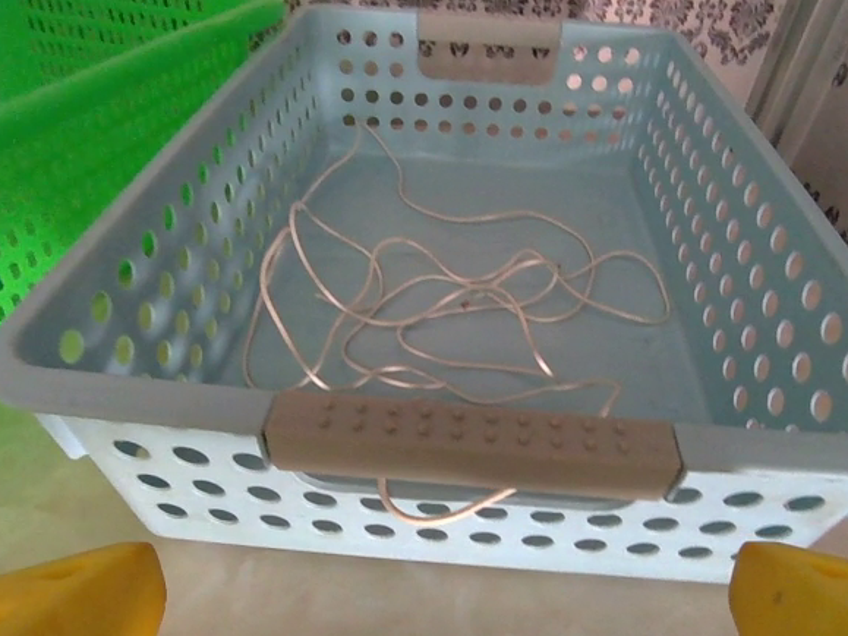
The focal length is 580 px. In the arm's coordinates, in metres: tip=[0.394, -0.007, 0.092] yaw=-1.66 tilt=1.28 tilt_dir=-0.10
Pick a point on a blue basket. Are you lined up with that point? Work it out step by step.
Blue basket: pixel (475, 438)
Where the gripper would land, going straight down: below the picture
Error right in the picture ≈ 0.004 m
Error up in the picture ≈ 0.023 m
Picture right, in the arm's axes = (cos(yaw), sin(yaw)) = (cos(-1.66), sin(-1.66)) = (-0.089, -0.996)
Picture up, in the arm's axes = (-sin(yaw), cos(yaw)) = (0.996, -0.089)
Move = error right * picture right + error up * picture up = 0.004 * (-0.089, -0.996) + 0.023 * (0.996, -0.089) = (0.023, -0.006) m
New position = tip + move = (0.394, -0.007) + (0.023, -0.006) = (0.417, -0.013) m
Distance to move = sqrt(0.023^2 + (-0.006)^2) = 0.024 m
Lined up (within 0.02 m)? 0.024 >= 0.02, so no
